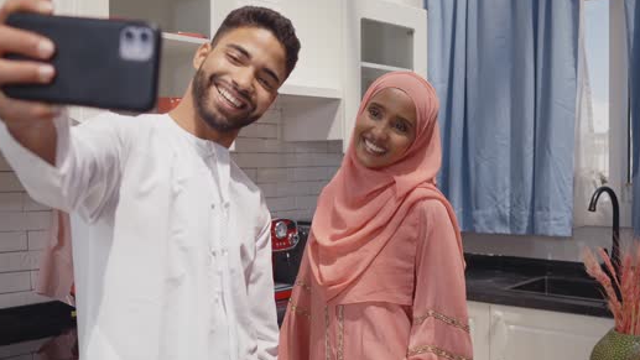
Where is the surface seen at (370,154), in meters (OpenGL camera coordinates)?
(0.12, 0.06, -1.73)

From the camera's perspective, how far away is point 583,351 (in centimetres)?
255

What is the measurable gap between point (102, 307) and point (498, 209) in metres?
2.49

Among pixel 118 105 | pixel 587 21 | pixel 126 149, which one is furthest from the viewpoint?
pixel 587 21

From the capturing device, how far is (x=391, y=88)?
1.71 meters

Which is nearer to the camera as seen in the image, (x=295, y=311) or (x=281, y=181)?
(x=295, y=311)

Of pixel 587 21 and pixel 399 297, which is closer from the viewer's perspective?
pixel 399 297

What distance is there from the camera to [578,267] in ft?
10.4

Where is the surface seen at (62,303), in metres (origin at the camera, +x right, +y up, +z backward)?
(-0.89, -0.43, -2.40)

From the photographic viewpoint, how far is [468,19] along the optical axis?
133 inches

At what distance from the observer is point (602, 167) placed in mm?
3230

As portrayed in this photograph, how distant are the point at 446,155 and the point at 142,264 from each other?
8.29 ft

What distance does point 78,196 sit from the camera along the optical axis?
3.17 feet

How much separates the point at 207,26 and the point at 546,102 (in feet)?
5.07

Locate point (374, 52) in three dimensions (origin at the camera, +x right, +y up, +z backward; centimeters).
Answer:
(25, 58, -328)

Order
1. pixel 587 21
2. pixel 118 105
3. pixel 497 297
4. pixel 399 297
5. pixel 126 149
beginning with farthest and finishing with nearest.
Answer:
pixel 587 21, pixel 497 297, pixel 399 297, pixel 126 149, pixel 118 105

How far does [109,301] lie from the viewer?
108cm

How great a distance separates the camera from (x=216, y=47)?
1.26m

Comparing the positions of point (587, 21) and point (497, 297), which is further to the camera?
point (587, 21)

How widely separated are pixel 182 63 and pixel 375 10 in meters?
1.00

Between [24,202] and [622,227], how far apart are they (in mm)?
2446

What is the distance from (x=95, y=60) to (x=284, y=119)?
2.66 m

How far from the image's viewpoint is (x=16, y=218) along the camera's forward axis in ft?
7.57
